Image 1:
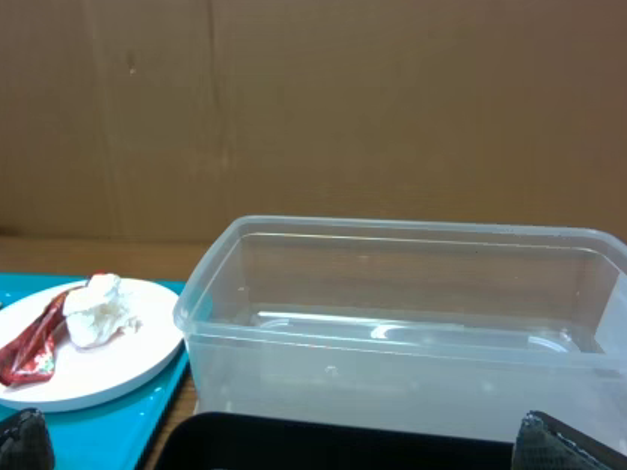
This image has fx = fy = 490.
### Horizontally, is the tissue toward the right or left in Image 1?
left

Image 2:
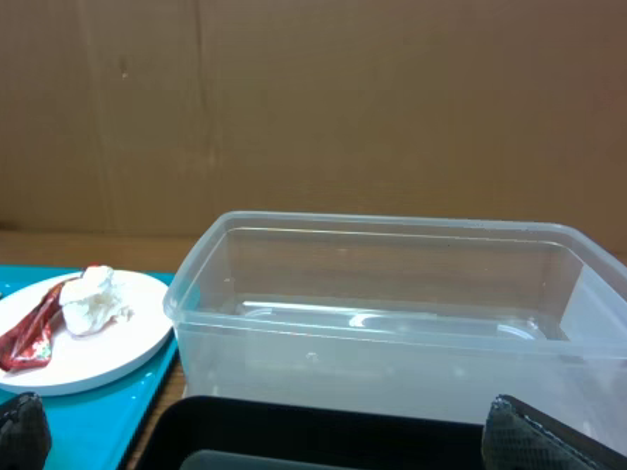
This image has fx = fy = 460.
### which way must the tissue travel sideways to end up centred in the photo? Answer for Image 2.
right

